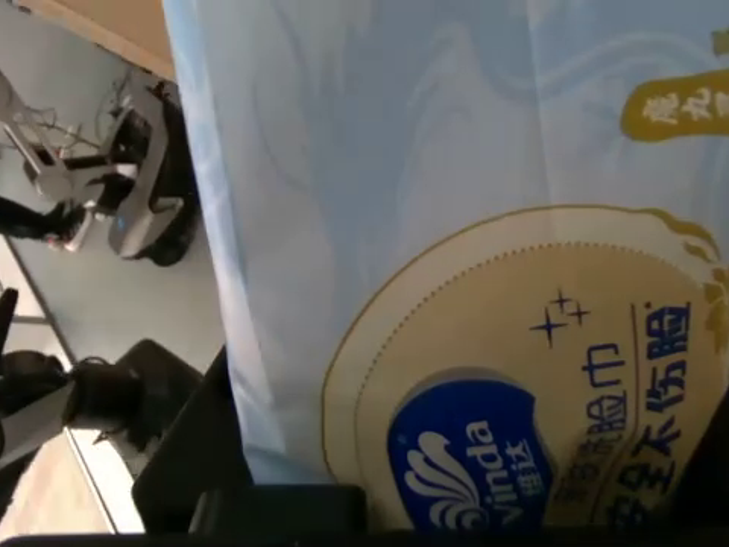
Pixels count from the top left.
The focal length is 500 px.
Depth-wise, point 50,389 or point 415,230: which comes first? point 415,230
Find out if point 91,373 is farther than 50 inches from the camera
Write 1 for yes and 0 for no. 0
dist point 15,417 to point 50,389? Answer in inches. 1.9
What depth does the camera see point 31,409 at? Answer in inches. 23.1
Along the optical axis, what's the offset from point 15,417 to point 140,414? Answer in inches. 4.0
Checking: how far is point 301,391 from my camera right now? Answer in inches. 2.6
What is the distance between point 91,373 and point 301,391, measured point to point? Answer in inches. 27.3
